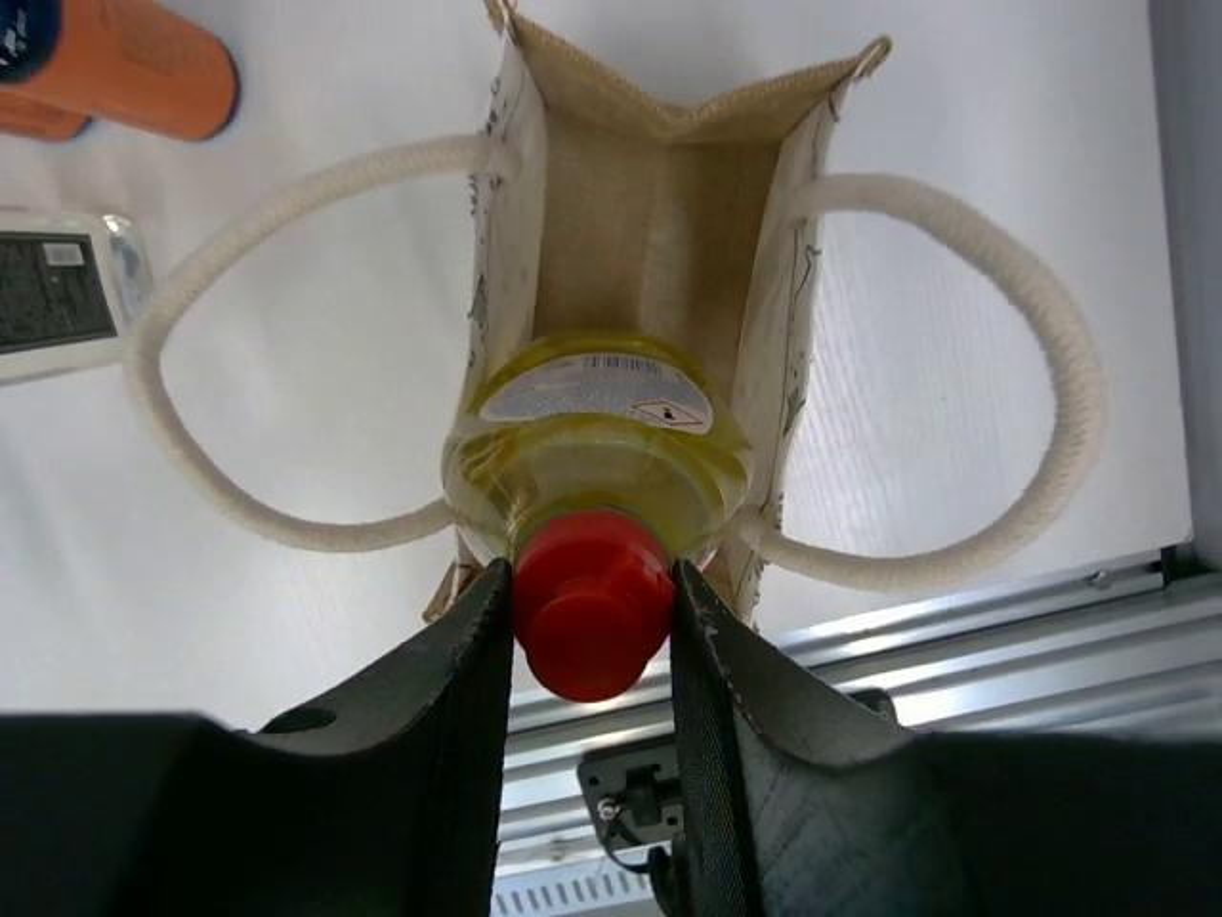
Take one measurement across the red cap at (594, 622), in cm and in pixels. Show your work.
Physical span ~ 3.5 cm
Edges: (594, 511), (594, 702)
Span in pixels = 702 - 511 = 191 px
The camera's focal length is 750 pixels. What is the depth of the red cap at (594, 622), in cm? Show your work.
Depth = focal length * physical span / span in pixels = 750 * 3.5 / 191 = 13.7 cm
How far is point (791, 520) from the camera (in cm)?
43.1
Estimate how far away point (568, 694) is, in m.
0.136
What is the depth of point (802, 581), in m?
0.439
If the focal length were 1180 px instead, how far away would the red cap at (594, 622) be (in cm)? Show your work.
Depth = focal length * physical span / span in pixels = 1180 * 3.5 / 191 = 21.6 cm
